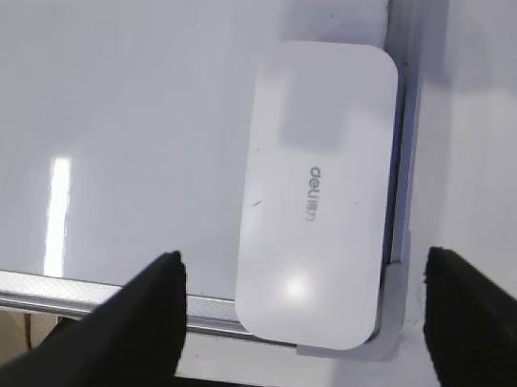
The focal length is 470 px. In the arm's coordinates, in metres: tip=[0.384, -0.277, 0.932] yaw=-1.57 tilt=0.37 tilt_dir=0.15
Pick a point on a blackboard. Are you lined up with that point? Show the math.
Blackboard: at (134, 114)
Spot straight below the gripper: (311, 227)
Offset right in the image: about -0.093 m
Offset up in the image: about 0.053 m
Image right, in the arm's axes = (cos(yaw), sin(yaw)) = (cos(-1.57), sin(-1.57)) = (0.001, -1.000)
Image up, in the arm's axes = (-sin(yaw), cos(yaw)) = (1.000, 0.001)
Move = offset right * image right + offset up * image up = -0.093 * (0.001, -1.000) + 0.053 * (1.000, 0.001) = (0.053, 0.093) m
Goal = tip + move = (0.384, -0.277) + (0.053, 0.093) = (0.437, -0.184) m
Distance to move = sqrt(0.053^2 + 0.093^2) = 0.107 m
Lined up (within 0.02 m)? 0.107 >= 0.02, so no
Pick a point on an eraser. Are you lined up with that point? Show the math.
Eraser: at (315, 194)
Spot straight below the gripper: (311, 227)
Offset right in the image: about 0.002 m
Offset up in the image: about 0.014 m
Image right, in the arm's axes = (cos(yaw), sin(yaw)) = (cos(-1.57), sin(-1.57)) = (0.001, -1.000)
Image up, in the arm's axes = (-sin(yaw), cos(yaw)) = (1.000, 0.001)
Move = offset right * image right + offset up * image up = 0.002 * (0.001, -1.000) + 0.014 * (1.000, 0.001) = (0.014, -0.002) m
Goal = tip + move = (0.384, -0.277) + (0.014, -0.002) = (0.398, -0.279) m
Distance to move = sqrt(0.014^2 + (-0.002)^2) = 0.014 m
Lined up (within 0.02 m)? 0.014 < 0.02, so yes
